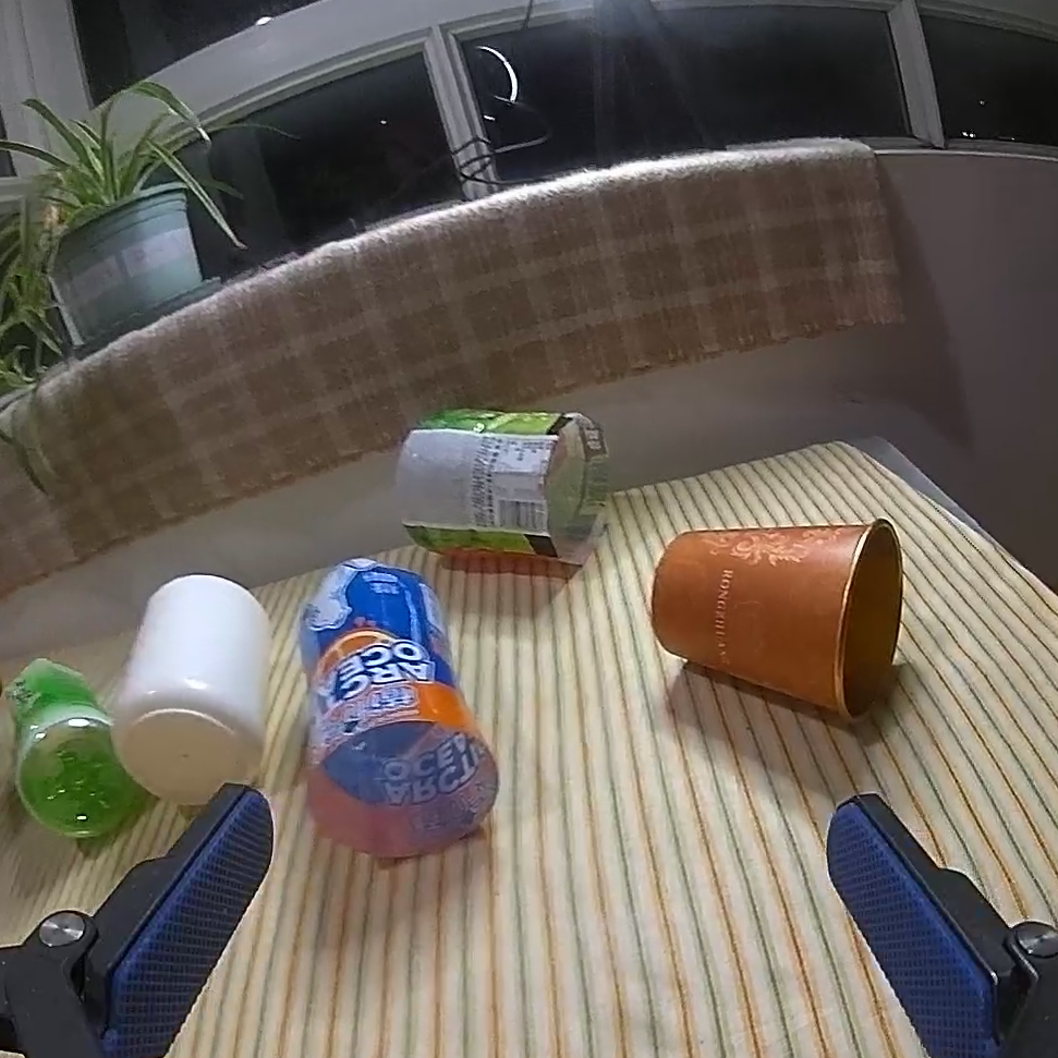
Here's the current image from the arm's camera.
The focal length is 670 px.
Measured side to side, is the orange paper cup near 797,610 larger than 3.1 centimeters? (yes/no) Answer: yes
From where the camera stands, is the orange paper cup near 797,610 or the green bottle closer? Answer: orange paper cup
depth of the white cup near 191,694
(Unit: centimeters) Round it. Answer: 25
